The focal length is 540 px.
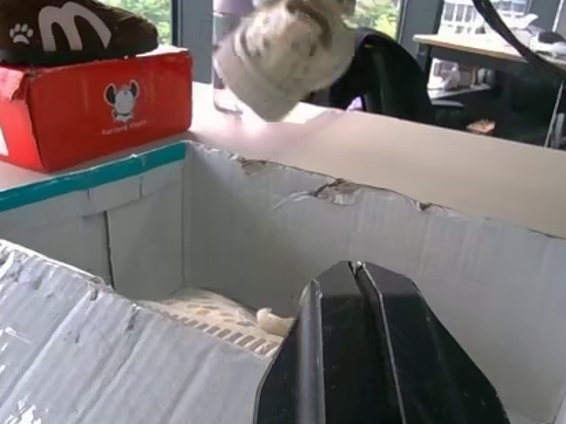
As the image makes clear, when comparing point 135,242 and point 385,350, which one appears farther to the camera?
point 135,242

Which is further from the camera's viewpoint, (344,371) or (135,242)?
(135,242)

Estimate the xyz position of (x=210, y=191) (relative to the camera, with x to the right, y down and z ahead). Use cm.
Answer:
(-3.9, -1.1, 30.2)

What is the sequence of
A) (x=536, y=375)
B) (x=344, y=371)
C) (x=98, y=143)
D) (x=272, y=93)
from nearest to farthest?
(x=344, y=371) < (x=536, y=375) < (x=272, y=93) < (x=98, y=143)

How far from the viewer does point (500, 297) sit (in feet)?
0.759

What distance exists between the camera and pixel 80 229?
0.246 metres

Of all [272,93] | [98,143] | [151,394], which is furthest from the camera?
[98,143]

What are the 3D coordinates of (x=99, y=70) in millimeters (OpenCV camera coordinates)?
(-163, -126, 500)

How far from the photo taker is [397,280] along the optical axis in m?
0.083

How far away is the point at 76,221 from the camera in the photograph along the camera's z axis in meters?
0.243

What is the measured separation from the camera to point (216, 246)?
308 mm

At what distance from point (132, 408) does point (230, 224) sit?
18.7cm

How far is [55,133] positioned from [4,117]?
0.136ft

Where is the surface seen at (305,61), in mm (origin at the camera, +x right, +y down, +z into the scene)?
(14, -95, 348)

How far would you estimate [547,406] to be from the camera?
221 millimetres

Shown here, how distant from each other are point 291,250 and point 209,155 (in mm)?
68

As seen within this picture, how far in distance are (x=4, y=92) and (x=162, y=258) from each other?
25.5 cm

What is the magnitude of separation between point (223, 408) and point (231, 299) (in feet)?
0.637

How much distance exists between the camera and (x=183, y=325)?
128 mm

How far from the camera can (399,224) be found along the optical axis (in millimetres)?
244

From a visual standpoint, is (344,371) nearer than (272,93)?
Yes

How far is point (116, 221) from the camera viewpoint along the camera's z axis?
0.882 ft

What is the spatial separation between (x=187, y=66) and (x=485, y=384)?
0.581m
